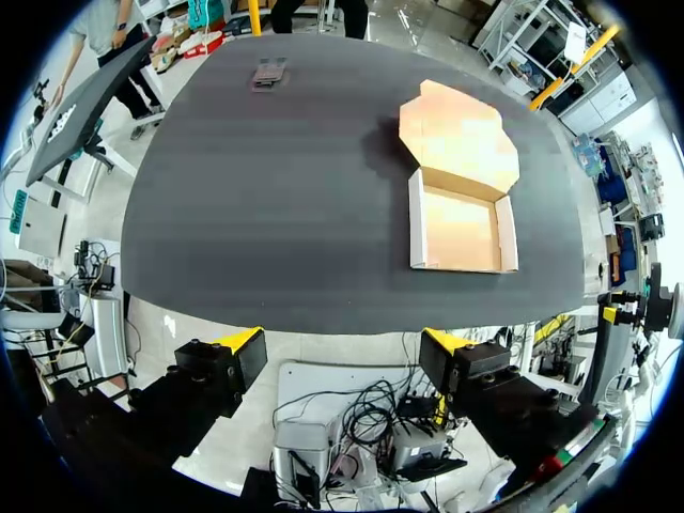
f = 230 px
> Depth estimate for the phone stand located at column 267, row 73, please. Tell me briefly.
32.8 centimeters or so.
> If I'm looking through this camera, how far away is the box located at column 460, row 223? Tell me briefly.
Maybe 33.7 centimeters.
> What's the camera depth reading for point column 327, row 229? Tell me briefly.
31.0 centimeters from the camera.
